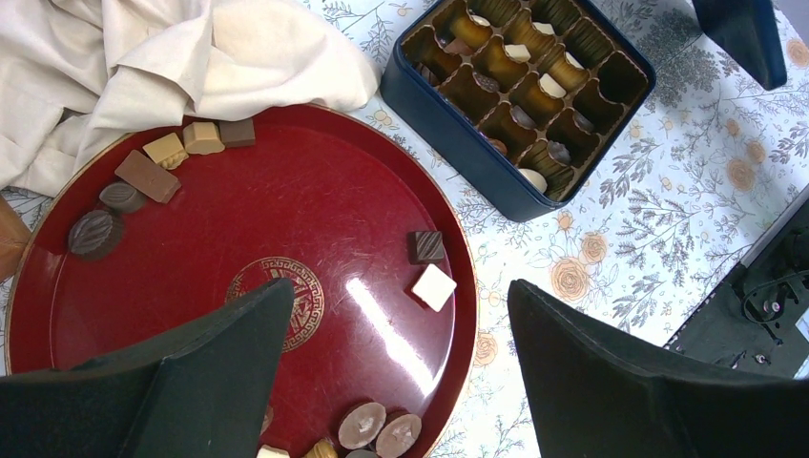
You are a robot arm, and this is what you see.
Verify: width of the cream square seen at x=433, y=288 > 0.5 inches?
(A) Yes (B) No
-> A
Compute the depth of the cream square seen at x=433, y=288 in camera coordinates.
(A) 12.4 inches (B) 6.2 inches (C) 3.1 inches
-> A
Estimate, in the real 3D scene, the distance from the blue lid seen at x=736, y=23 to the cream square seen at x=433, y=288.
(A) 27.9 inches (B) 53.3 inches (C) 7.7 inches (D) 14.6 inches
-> D
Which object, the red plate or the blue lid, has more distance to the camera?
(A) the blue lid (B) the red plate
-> A
